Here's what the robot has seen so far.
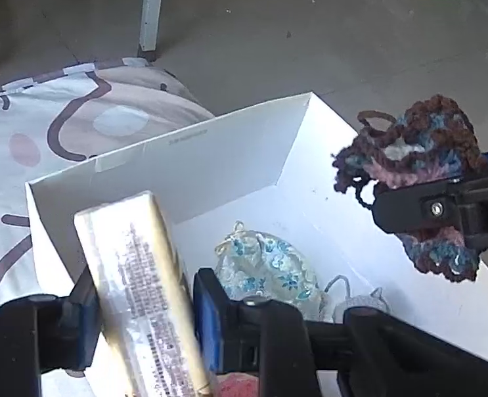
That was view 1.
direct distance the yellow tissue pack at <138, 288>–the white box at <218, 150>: 279 mm
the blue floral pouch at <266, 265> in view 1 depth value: 401 mm
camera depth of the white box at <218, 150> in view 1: 399 mm
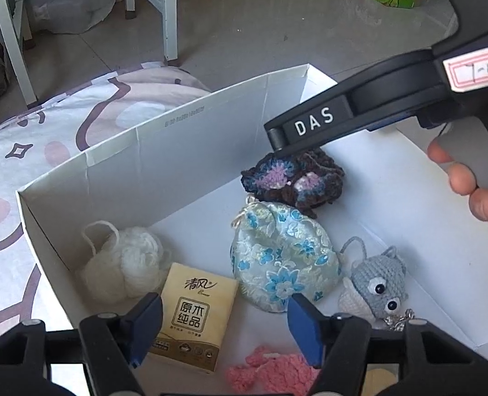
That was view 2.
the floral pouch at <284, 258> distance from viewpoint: 271 mm
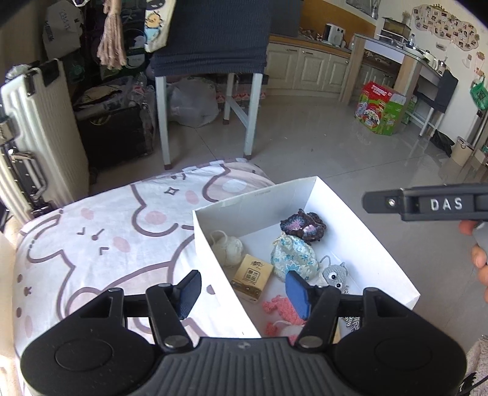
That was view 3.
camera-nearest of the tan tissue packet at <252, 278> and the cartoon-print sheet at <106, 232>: The tan tissue packet
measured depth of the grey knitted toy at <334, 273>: 367 mm
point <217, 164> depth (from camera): 616 mm
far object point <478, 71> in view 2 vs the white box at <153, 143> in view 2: The white box at <153, 143> in view 2
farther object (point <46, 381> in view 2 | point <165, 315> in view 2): Point <165, 315> in view 2
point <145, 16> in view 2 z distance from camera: 939 mm
